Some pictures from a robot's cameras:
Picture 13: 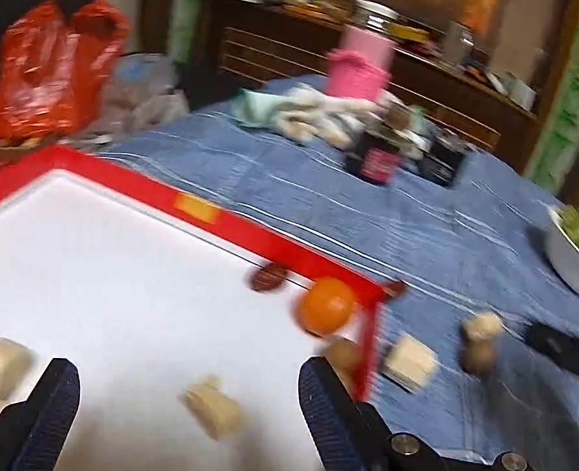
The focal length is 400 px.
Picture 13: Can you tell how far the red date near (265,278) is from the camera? Approximately 0.249 metres.
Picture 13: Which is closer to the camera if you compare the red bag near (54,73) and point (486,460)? Point (486,460).
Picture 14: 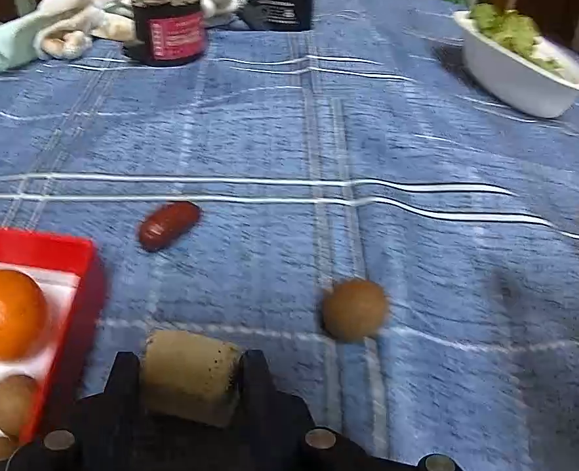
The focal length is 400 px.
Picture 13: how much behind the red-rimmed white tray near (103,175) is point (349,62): Approximately 0.231 metres.
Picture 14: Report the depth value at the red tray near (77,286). Approximately 0.116 metres.
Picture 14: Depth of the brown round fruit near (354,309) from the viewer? Approximately 0.138 metres.
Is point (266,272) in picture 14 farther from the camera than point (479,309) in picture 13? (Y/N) N.
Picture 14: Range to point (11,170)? Approximately 0.190 metres.
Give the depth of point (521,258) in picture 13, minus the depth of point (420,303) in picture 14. 0.265 metres.
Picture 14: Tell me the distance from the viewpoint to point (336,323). Approximately 0.141 metres.
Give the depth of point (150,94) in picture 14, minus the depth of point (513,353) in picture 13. -0.039 metres.
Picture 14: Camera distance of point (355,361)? Approximately 0.142 metres.
